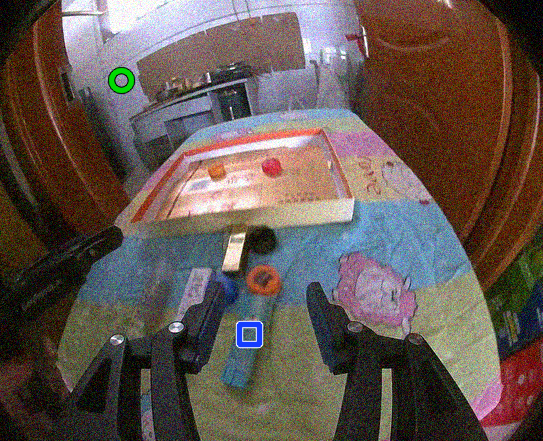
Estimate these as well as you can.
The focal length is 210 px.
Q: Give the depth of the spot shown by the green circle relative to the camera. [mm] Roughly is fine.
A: 1539 mm
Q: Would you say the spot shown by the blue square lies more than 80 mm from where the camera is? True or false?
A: true
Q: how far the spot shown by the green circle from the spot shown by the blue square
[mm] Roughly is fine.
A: 2933 mm
